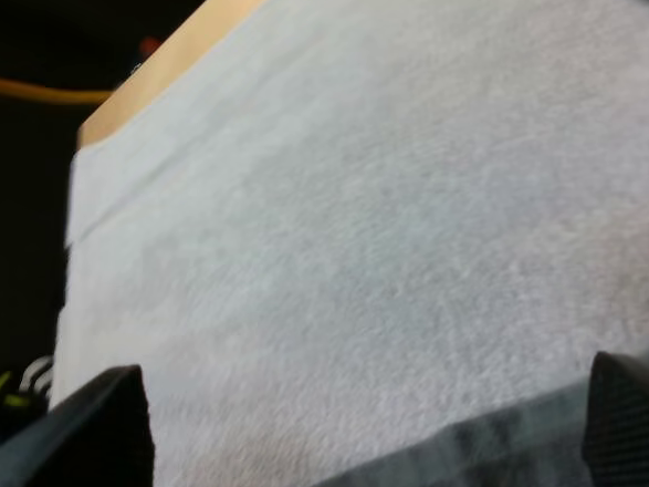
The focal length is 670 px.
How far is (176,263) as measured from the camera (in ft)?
1.805

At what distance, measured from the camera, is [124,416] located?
9.9cm

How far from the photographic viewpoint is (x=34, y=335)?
1221mm

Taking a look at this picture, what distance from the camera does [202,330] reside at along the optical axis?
0.495m

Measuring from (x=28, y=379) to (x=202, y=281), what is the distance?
80.9 cm

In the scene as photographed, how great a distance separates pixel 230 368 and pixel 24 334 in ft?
2.946

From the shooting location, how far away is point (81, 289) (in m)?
0.685

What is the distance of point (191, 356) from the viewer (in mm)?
498

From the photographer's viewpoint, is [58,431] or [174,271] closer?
[58,431]

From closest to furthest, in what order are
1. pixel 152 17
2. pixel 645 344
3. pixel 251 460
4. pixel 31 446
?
pixel 31 446 → pixel 645 344 → pixel 251 460 → pixel 152 17

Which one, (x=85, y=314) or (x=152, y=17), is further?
(x=152, y=17)

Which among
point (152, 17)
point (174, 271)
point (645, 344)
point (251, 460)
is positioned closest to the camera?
point (645, 344)

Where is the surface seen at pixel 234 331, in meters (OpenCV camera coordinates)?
(-0.061, 0.060, 0.457)

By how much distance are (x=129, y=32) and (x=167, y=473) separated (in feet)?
3.073

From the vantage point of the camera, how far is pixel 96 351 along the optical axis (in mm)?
628

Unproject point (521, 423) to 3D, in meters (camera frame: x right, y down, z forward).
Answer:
(0.079, 0.072, 0.268)

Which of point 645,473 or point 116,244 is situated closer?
point 645,473

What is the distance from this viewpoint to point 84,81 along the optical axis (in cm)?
121.9

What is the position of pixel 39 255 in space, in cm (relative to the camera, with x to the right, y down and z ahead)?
(-49.4, 2.0, 118.5)

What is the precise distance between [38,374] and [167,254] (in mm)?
740

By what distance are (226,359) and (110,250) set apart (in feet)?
0.825

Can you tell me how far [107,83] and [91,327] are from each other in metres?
0.716

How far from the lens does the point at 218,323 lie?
1.571ft
